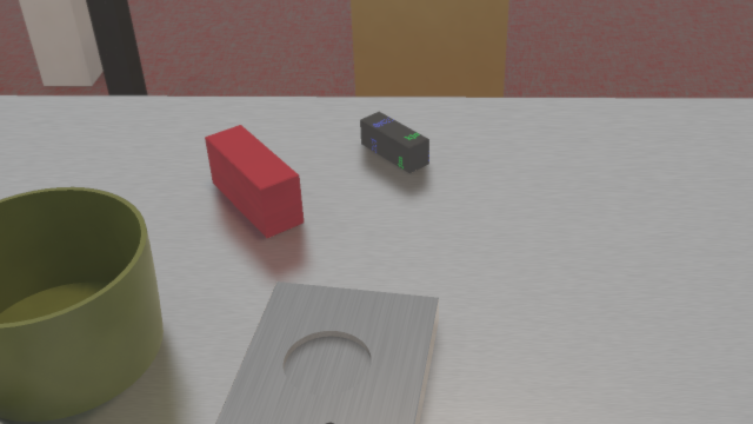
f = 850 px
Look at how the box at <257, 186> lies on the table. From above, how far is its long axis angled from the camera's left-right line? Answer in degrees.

55 deg

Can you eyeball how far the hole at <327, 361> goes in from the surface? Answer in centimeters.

0.4 centimetres

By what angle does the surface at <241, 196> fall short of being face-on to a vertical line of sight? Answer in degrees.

90 deg

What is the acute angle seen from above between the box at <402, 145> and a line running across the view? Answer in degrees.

50 deg

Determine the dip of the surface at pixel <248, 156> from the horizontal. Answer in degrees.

0 deg

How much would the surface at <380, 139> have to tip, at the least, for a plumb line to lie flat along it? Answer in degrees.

1 deg

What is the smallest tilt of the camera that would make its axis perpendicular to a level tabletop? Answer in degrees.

54 deg

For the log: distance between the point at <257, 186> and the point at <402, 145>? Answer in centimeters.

12.8 centimetres

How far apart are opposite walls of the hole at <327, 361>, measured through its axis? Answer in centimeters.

4.9 centimetres

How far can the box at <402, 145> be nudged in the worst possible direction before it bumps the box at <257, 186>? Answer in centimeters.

9.1 centimetres

